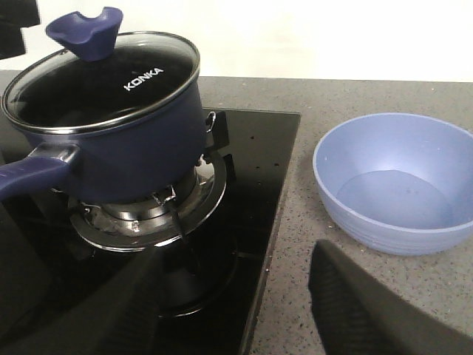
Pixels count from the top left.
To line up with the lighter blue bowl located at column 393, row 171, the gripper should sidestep right.
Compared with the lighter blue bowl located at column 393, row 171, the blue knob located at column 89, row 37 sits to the left in the photo.
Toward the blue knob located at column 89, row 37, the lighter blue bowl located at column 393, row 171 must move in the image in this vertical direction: up.
